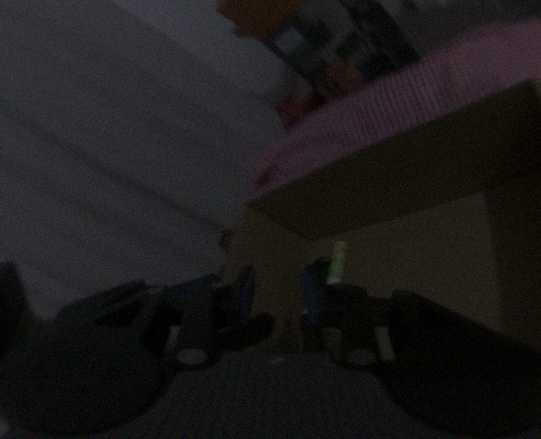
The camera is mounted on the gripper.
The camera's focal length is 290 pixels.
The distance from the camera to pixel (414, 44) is 1073 mm.
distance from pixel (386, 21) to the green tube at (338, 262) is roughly 913 mm
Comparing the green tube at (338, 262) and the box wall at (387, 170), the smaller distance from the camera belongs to the box wall.
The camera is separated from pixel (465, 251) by 227 mm.
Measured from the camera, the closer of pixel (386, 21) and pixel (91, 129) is pixel (386, 21).
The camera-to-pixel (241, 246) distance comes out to 326 mm.
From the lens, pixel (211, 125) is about 1514 mm away.
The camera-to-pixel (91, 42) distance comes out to 1066 mm.
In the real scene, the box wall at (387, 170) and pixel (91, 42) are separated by 1602 mm, point to point.
